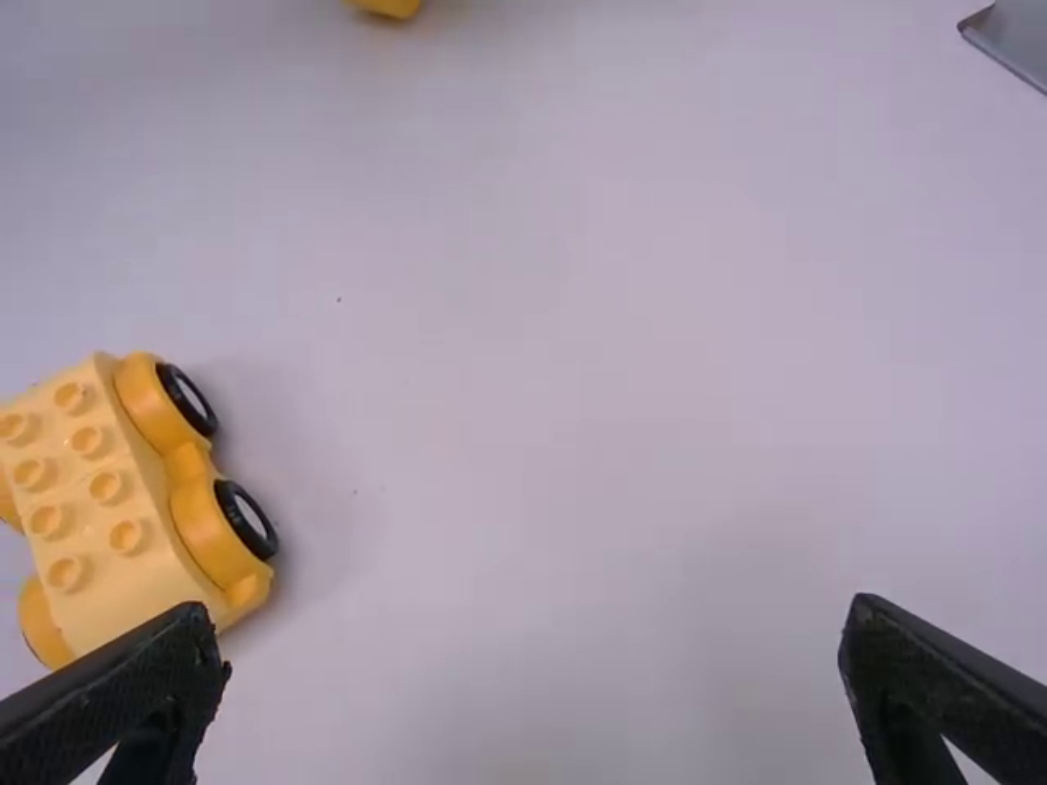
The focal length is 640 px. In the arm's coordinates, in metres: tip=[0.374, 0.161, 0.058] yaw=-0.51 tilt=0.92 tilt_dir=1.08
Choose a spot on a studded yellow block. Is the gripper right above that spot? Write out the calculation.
Studded yellow block: pixel (107, 478)
Where the gripper would land: (542, 675)
Gap right in the image ~ -0.115 m
Gap up in the image ~ 0.047 m
Image right, in the arm's axes = (cos(yaw), sin(yaw)) = (cos(-0.51), sin(-0.51)) = (0.873, -0.488)
Image up, in the arm's axes = (-sin(yaw), cos(yaw)) = (0.488, 0.873)
Move = gap right * image right + gap up * image up = -0.115 * (0.873, -0.488) + 0.047 * (0.488, 0.873) = (-0.077, 0.097) m
Target = tip + move = (0.374, 0.161) + (-0.077, 0.097) = (0.297, 0.258) m
Length of the move = sqrt((-0.077)**2 + 0.097**2) = 0.124 m
Lined up (within 0.02 m)? 0.124 >= 0.02, so no
